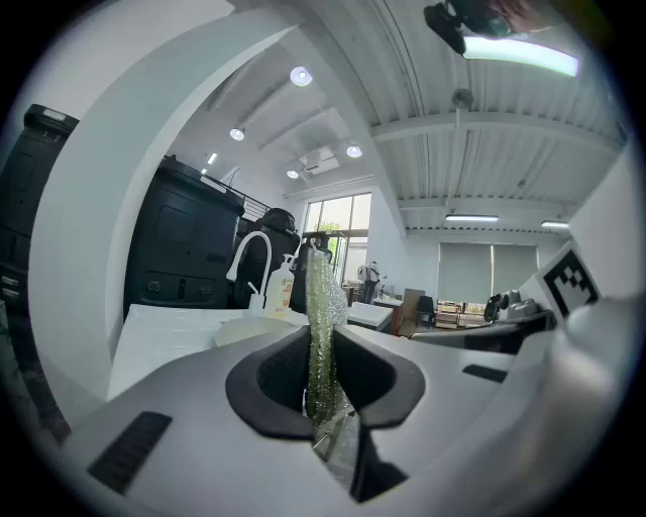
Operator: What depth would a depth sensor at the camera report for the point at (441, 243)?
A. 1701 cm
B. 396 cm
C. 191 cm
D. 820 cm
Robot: B
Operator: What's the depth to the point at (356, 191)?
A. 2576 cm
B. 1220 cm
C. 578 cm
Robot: C
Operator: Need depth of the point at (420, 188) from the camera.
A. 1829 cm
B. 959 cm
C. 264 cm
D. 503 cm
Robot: C
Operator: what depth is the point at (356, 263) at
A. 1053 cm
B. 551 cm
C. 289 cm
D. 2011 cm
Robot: B
